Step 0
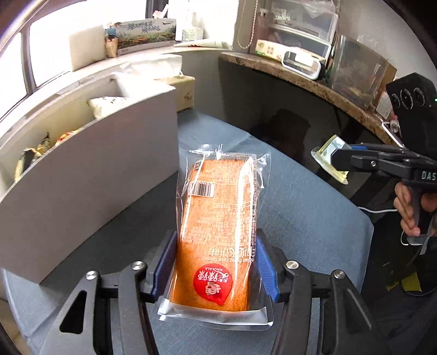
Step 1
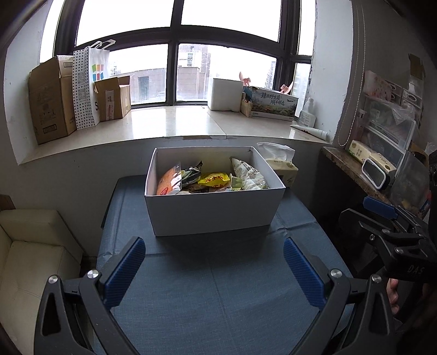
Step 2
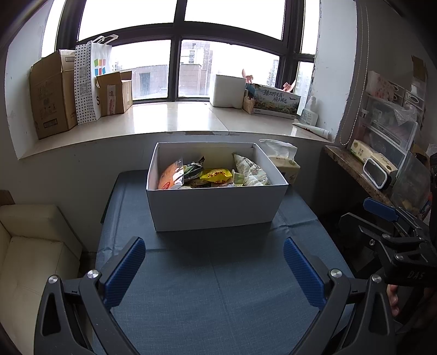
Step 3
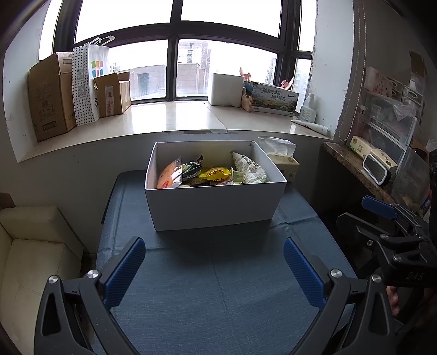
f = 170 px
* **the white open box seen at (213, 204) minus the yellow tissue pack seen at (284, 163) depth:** -6 in
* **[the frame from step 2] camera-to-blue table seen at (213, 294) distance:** 10 in
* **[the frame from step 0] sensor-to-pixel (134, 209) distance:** 8 in
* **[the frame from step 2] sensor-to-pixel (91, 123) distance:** 21 in
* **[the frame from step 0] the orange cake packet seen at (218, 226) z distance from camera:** 5 in
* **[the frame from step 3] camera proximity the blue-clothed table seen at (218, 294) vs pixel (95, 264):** the blue-clothed table seen at (218, 294)
